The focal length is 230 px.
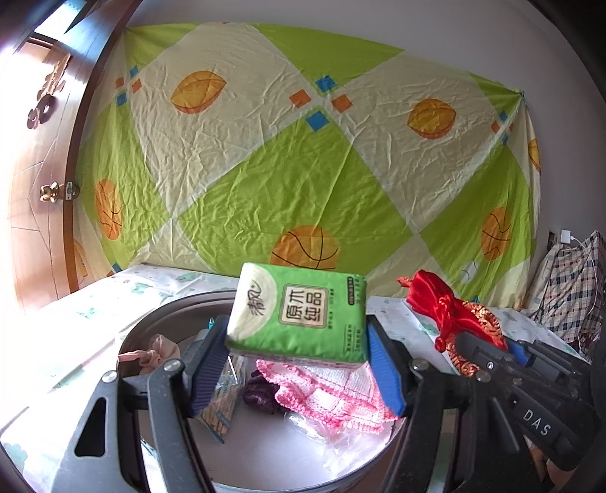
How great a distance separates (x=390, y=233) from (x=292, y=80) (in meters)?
0.41

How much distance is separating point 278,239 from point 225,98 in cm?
35.1

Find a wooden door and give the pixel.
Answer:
(42,171)

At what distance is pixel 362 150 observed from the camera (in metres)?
0.44

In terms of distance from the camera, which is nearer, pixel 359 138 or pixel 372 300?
pixel 359 138

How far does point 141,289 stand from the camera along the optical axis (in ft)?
1.30

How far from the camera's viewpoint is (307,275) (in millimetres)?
120

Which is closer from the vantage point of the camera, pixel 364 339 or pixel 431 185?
pixel 364 339

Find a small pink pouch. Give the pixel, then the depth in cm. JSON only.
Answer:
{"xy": [157, 353], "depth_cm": 17.3}

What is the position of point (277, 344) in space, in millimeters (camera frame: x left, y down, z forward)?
(8, 38, 99)

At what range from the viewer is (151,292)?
1.293 feet

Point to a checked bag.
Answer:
(572, 288)

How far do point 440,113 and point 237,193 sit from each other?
20.85 inches

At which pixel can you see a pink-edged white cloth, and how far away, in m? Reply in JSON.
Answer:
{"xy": [333, 394], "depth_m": 0.157}

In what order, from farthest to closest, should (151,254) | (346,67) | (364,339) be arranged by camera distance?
(151,254), (346,67), (364,339)

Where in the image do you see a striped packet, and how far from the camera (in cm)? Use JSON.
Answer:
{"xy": [218, 413], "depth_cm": 15.2}

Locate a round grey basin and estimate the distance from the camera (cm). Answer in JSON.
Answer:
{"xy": [152, 322], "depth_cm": 20.6}

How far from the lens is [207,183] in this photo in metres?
0.46

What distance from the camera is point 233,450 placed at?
13.3 cm

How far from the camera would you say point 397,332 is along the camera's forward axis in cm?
37.4

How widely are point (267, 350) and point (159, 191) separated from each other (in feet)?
1.71

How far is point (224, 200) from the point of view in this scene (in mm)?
471

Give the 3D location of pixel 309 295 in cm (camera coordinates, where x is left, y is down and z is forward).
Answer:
(-0.6, 1.8, 11.2)
